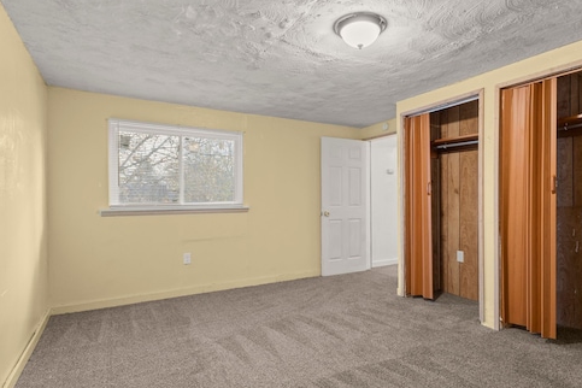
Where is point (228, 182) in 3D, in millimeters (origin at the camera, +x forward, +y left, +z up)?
(4655, 803, 143)

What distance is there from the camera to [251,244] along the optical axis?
15.6 ft

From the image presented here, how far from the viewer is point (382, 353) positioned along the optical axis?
2508mm

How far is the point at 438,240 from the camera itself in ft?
13.9

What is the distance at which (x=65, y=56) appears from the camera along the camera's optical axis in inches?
115

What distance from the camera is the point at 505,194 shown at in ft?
9.69

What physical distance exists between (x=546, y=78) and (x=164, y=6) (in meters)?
2.81

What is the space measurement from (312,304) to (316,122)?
271 centimetres

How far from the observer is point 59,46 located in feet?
8.99

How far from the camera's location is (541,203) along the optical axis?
2.72 metres

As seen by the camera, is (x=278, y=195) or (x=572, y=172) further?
(x=278, y=195)

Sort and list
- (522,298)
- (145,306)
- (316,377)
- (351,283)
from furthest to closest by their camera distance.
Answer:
(351,283) → (145,306) → (522,298) → (316,377)

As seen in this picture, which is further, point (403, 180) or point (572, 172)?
point (403, 180)

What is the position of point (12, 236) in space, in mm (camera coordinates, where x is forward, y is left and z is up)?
(2382, 1786, -280)

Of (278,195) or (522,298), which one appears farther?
(278,195)

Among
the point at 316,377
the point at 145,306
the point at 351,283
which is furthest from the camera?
the point at 351,283

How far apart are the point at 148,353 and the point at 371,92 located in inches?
125

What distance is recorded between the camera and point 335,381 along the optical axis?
214 centimetres

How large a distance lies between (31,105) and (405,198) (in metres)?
3.68

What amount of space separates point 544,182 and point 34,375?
12.9ft

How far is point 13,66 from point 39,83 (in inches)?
37.8

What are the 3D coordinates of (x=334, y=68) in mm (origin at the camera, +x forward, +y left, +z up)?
(3080, -388, 1096)

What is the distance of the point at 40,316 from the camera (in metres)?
3.27
